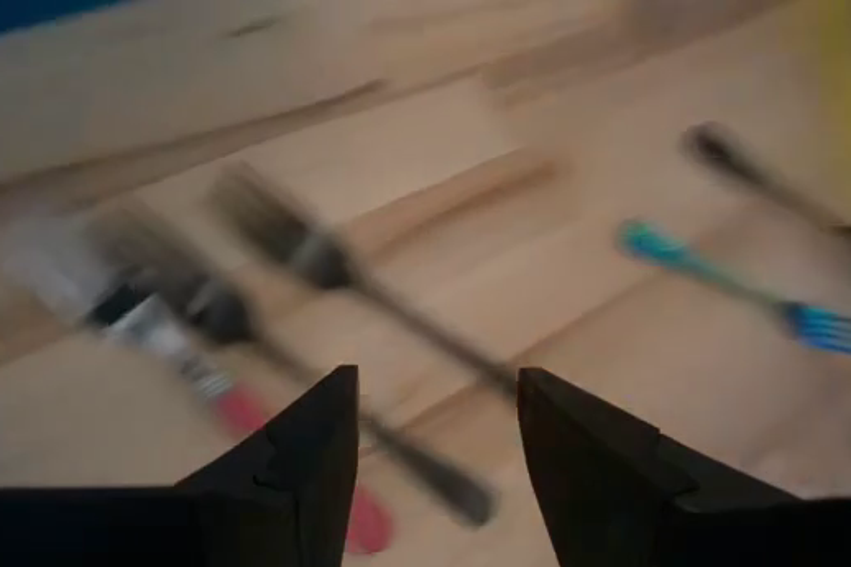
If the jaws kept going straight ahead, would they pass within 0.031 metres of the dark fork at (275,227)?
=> nope
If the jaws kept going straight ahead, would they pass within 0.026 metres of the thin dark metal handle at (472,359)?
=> nope
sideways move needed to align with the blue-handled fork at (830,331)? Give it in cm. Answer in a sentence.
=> Lining my fingers up with the blue-handled fork at (830,331) takes a sideways move of 28.8 centimetres to the right.
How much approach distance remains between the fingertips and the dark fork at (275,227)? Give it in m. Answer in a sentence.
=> Moving straight along its axis, the tool tip reaches the level of the dark fork at (275,227) after 0.124 metres.
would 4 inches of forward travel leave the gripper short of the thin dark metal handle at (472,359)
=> yep
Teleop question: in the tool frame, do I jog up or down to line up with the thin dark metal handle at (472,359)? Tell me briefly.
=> Move the gripper down.
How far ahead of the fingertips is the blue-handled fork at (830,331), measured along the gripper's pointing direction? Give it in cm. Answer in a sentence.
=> In the gripper's forward direction, the gap from the tips to the blue-handled fork at (830,331) measures 24.2 centimetres.
